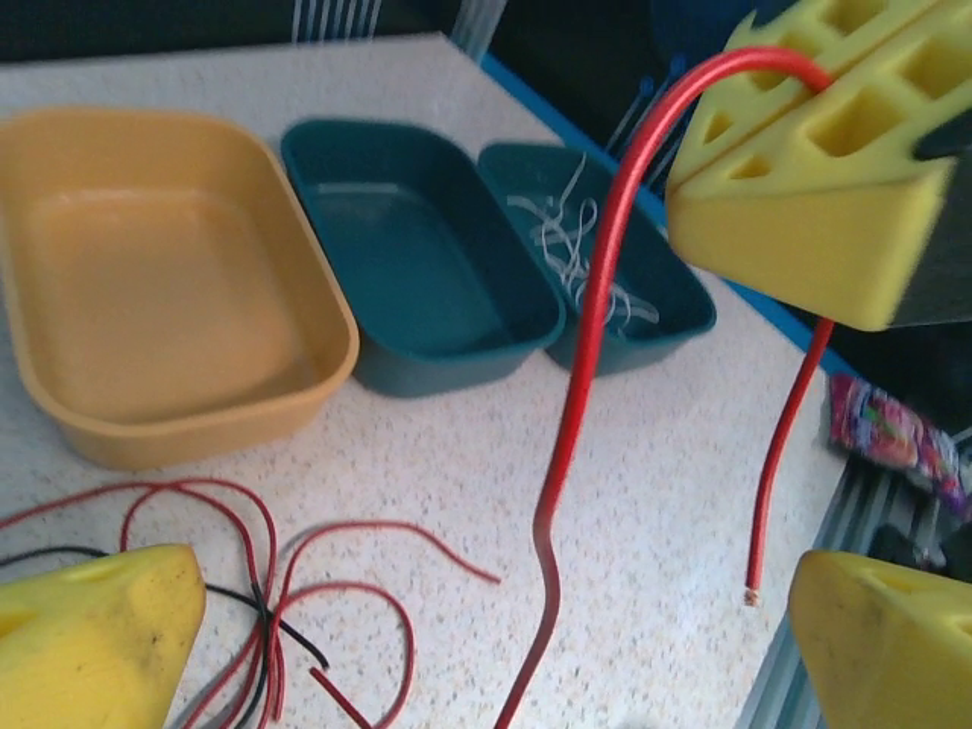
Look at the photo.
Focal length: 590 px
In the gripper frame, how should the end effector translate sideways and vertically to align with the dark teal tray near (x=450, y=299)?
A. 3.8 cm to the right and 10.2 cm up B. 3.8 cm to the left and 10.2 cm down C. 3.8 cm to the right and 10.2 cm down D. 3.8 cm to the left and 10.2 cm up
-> B
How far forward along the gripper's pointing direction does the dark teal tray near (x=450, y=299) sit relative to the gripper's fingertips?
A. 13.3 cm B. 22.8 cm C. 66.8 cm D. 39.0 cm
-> D
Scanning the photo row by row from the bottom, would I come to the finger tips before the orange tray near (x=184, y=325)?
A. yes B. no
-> A
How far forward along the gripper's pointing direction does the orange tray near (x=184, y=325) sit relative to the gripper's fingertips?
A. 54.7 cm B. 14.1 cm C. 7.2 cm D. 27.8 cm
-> D
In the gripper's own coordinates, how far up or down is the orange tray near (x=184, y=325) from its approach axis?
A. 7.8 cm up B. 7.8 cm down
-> B
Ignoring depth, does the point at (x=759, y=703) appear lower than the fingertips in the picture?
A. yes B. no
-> A
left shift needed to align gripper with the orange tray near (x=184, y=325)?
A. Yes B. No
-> A
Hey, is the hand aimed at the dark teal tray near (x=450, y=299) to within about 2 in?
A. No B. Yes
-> A
